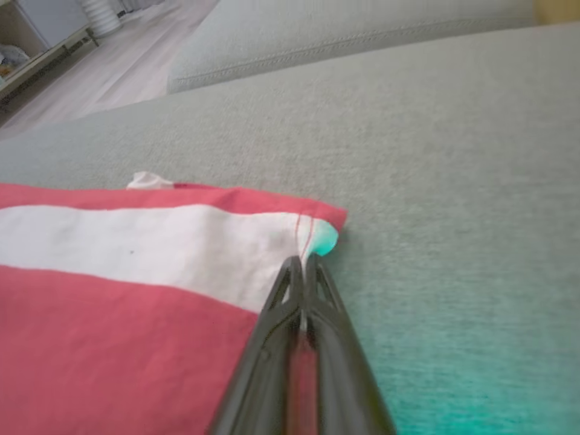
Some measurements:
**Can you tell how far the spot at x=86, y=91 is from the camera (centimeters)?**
180.3 centimeters

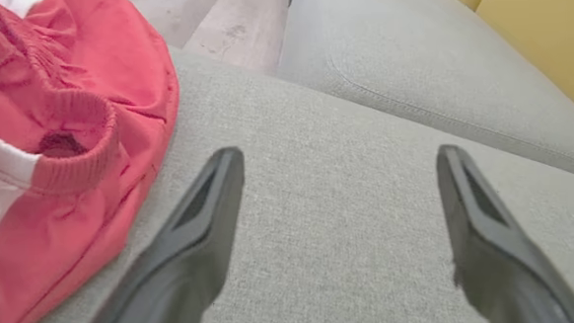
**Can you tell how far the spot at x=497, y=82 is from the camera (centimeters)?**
75.6 centimeters

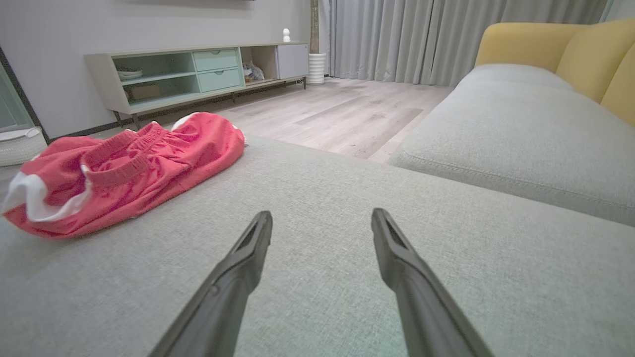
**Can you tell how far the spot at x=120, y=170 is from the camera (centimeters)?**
24.4 centimeters

